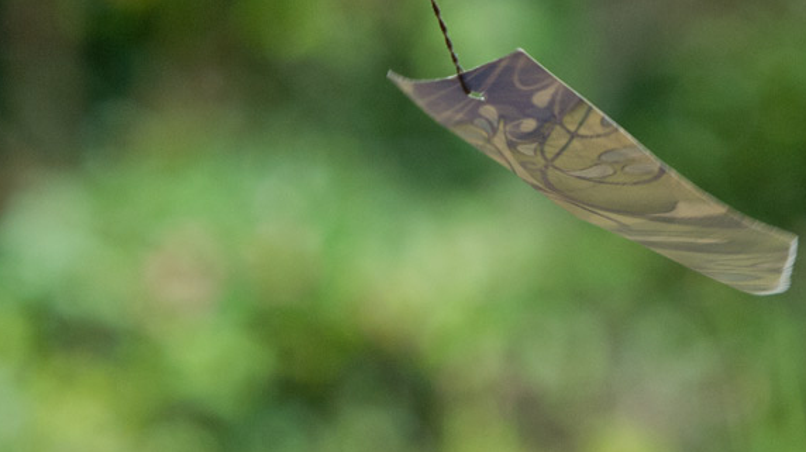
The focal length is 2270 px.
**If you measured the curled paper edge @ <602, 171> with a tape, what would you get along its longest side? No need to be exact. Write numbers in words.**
one hundred fifty-eight millimetres

